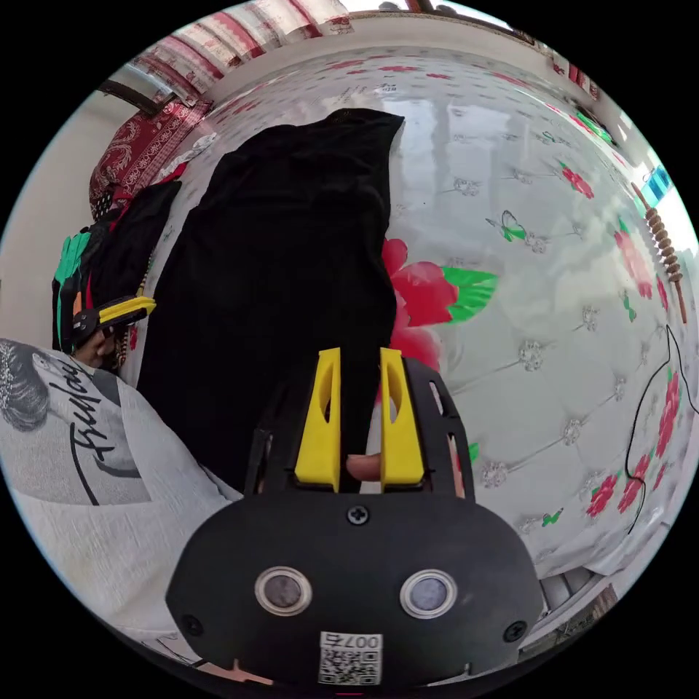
* **the spot at (233, 327) depth:** 32.0 centimetres
* **the spot at (462, 312) distance from viewpoint:** 23.3 centimetres
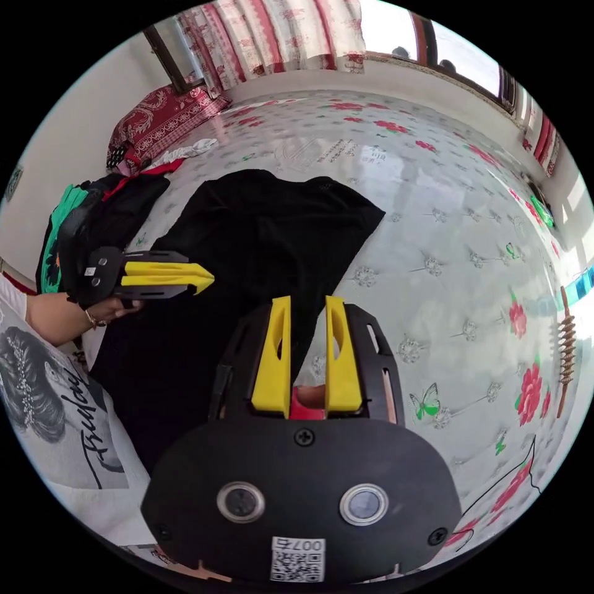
* **the spot at (398, 312) depth:** 26.5 centimetres
* **the spot at (428, 294) distance from viewpoint:** 26.3 centimetres
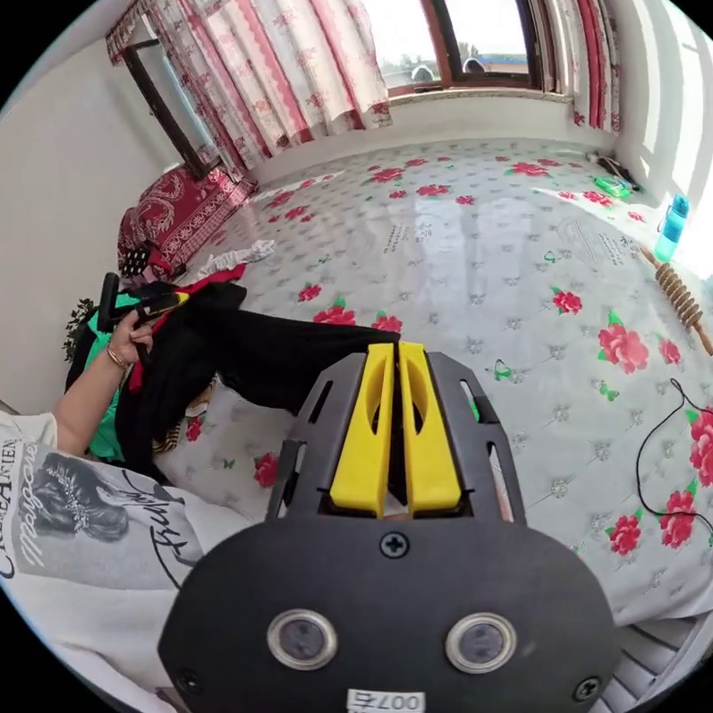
* **the spot at (591, 351) depth:** 49.5 centimetres
* **the spot at (381, 200) distance from viewpoint:** 123.8 centimetres
